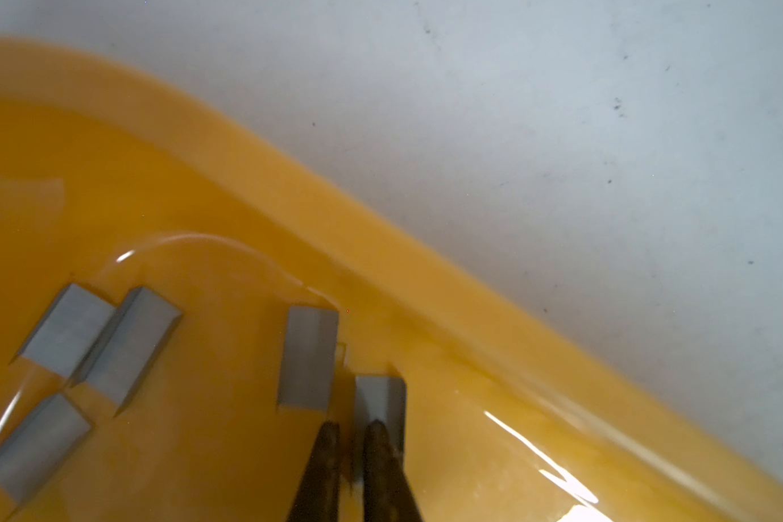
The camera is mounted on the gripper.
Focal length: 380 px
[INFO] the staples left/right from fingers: left: 0.4 inches
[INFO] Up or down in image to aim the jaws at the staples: up
